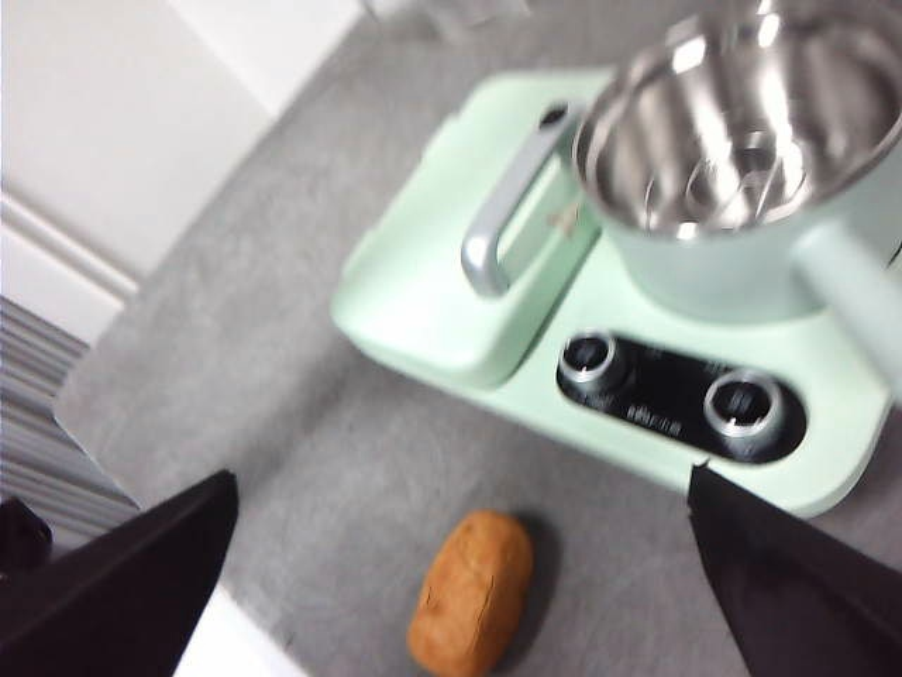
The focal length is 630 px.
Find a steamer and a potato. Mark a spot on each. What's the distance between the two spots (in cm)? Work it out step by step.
Steamer: pixel (733, 154), depth ≈ 35.6 cm
Potato: pixel (472, 591), depth ≈ 34.7 cm
Offset in the image plane ≈ 28.1 cm
Depth offset = 35.6 - 34.7 = 0.9 cm
Distance = √(offset in the image plane² + depth offset²) = √(28.1² + 0.9²) = 28.1 cm
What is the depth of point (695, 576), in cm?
33.9
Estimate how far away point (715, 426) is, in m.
0.301
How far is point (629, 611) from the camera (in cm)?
34.7
